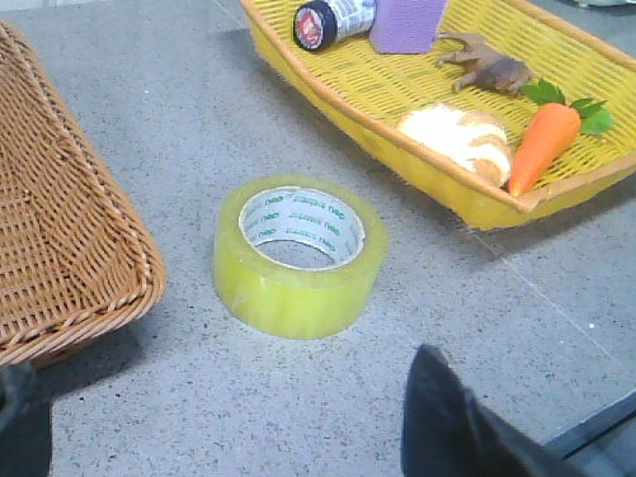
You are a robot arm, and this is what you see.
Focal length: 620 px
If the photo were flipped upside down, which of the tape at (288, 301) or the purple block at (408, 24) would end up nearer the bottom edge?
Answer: the purple block
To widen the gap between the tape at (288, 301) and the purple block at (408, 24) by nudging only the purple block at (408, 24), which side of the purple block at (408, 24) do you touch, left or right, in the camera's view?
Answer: left
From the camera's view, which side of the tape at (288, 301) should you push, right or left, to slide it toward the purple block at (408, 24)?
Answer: left
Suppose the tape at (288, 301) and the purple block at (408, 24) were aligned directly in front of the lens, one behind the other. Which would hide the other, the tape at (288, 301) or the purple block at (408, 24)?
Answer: the tape
